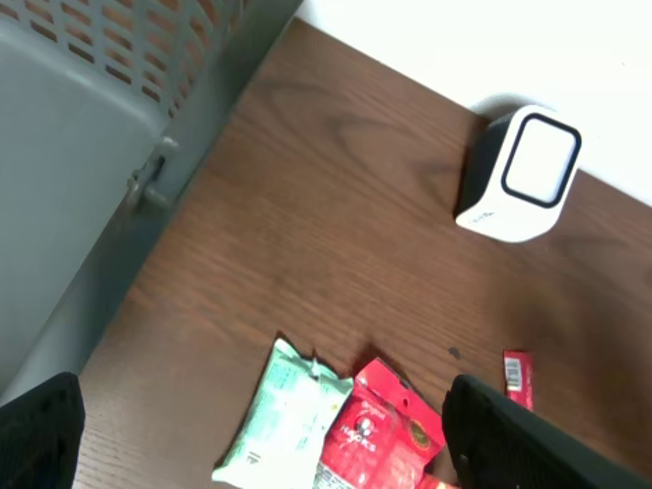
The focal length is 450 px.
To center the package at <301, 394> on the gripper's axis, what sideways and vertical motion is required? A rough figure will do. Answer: 1in to the right, 9in down
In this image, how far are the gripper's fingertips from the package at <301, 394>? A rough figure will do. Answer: around 13in
